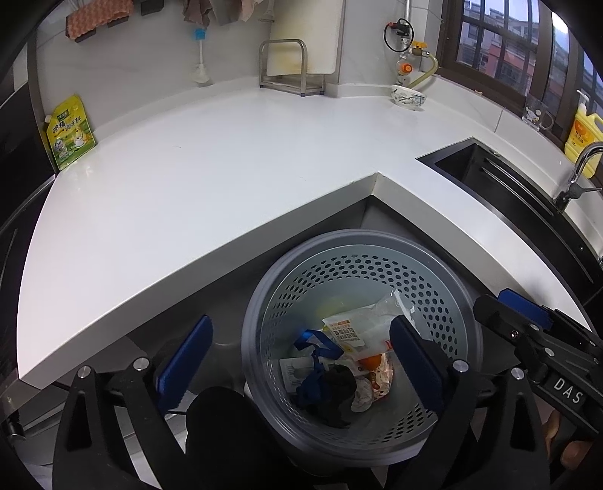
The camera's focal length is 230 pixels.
> Quick one: the white counter at (211, 181) nearer the lens than the spot at (335, 392)? Reply YES or NO.
YES
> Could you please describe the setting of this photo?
It is a kitchen with a white countertop and a dark sink near a window.
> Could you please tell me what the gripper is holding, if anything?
The gripper does not appear to be holding anything; its jaws are open over the bin.
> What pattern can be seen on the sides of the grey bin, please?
Rows of small holes
> What depth does the camera see the white snack wrapper at (358, 324) at?
0.361 m
> Along the viewing direction, how far away is the blue strap at (315, 345)?
0.352 m
> The patterned bowl at (409, 97) is further than the spot at (377, 373) by how much?
0.143 m
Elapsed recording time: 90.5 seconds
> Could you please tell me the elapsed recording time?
90.5 seconds
